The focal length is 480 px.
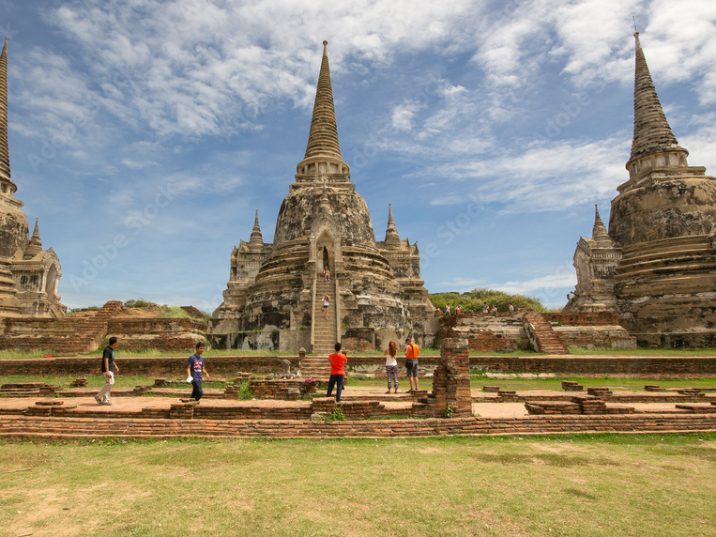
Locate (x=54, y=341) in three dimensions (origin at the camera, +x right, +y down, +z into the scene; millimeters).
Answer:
(-13184, 3170, 19898)

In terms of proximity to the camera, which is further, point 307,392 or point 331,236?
point 331,236

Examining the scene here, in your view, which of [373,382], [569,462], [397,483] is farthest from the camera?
[373,382]

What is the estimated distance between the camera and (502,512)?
14.5ft

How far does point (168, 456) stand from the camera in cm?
632

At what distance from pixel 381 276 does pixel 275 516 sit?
19676 millimetres

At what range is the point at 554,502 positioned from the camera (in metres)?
4.69

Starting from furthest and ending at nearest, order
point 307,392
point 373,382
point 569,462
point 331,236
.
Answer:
point 331,236
point 373,382
point 307,392
point 569,462

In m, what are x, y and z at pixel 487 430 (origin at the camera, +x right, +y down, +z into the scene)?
(2.10, 2.66, 7.95)

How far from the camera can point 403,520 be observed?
418 centimetres

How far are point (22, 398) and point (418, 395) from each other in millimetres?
9653

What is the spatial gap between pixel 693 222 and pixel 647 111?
8.42 metres

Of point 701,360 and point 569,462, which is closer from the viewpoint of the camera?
point 569,462

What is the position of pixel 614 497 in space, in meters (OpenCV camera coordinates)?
(2.52, 2.27, 4.87)

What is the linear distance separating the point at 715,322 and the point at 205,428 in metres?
25.4

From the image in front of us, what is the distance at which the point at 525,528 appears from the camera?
4062 mm

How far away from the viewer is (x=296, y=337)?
19419 millimetres

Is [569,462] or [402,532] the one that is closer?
[402,532]

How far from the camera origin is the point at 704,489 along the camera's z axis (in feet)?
17.0

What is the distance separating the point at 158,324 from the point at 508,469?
18.2 m

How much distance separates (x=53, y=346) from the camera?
19744mm

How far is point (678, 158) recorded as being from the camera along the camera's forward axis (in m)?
29.8

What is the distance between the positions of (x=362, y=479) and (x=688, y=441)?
18.6 feet
